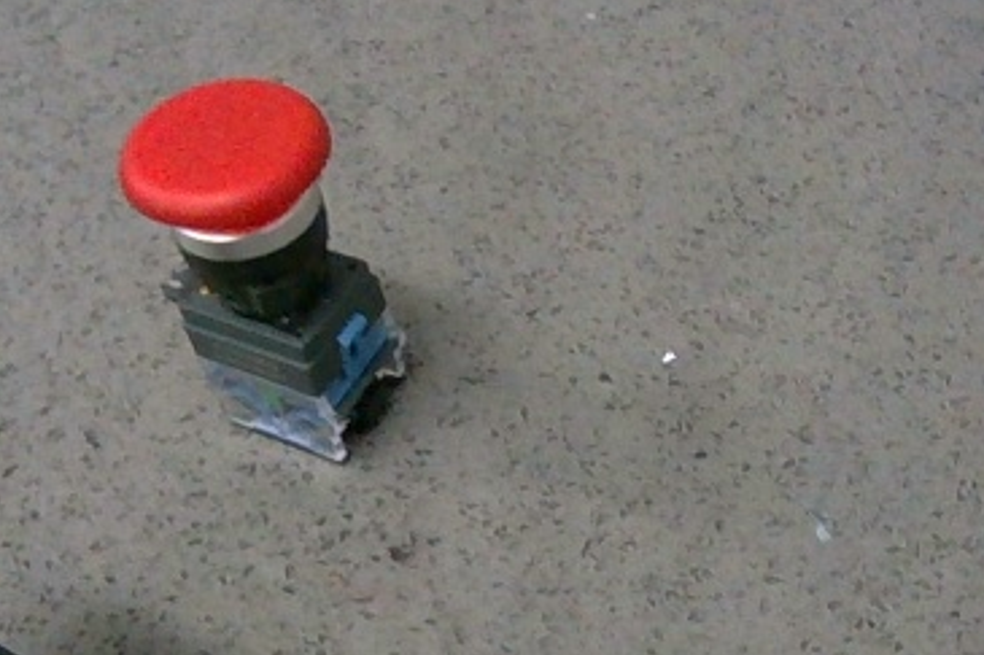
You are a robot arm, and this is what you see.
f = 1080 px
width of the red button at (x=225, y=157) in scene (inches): 1.4
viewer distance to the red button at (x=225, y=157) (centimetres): 19.2
